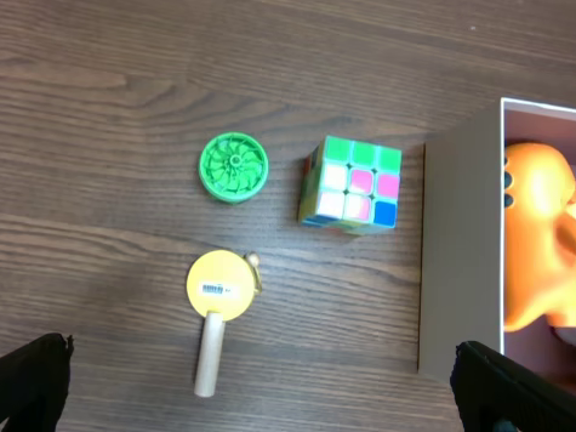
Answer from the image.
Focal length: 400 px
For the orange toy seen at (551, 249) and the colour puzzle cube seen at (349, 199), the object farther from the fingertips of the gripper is the orange toy.
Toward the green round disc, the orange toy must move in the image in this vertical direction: up.
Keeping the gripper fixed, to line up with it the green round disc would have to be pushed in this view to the right.
